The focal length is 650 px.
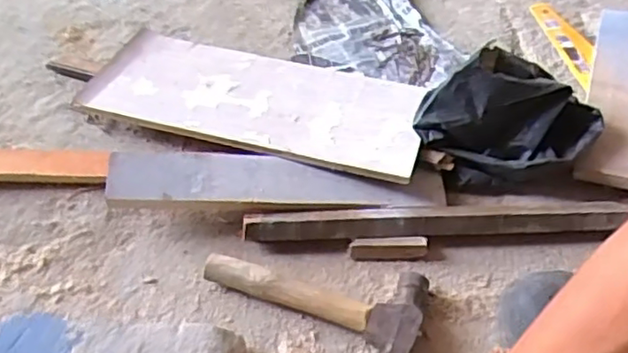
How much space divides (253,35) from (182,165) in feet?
0.891

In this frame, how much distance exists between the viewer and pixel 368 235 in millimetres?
671

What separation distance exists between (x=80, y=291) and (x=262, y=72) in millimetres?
342

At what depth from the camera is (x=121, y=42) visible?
87.2cm

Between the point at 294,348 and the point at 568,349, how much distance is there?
0.357m

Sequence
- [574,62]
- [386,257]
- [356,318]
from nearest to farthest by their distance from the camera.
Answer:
[356,318] < [386,257] < [574,62]

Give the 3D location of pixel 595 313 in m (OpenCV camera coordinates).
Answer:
(0.125, 0.061, 0.289)

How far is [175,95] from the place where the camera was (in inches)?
30.68

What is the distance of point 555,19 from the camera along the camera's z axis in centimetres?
92.7

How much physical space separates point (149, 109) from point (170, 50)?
0.121m

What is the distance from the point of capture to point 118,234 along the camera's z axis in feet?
2.288

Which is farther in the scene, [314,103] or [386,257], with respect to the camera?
[314,103]

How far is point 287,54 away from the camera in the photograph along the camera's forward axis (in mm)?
861

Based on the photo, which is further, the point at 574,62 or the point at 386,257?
the point at 574,62

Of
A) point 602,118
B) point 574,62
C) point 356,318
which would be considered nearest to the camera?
point 356,318

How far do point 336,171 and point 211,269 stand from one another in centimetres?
16.9

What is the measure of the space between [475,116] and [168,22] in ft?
1.483

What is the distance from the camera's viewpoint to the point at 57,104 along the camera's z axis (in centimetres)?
79.9

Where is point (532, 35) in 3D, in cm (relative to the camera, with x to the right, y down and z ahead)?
(30.6, -19.7, 90.8)

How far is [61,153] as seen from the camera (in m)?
0.719

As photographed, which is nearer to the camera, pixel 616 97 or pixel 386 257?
pixel 386 257

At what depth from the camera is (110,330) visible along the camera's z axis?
1.795 feet

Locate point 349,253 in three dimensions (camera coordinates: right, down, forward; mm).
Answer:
(37, 80, 673)
